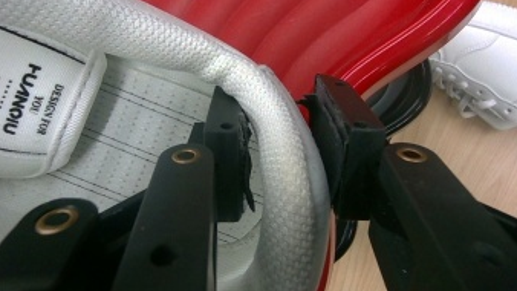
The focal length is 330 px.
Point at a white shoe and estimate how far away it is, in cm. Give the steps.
Pixel: (508, 65)
Opposite edges: (502, 129), (513, 10)
Apparent span = √((513 - 502)² + (129 - 10)²) = 120 px
True span ≈ 12.5 cm
Distance = focal length × true span / apparent span = 330 × 12.5 / 120 = 34.4 cm
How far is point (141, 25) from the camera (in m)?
0.098
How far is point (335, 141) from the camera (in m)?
0.087
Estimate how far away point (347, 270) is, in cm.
42.5
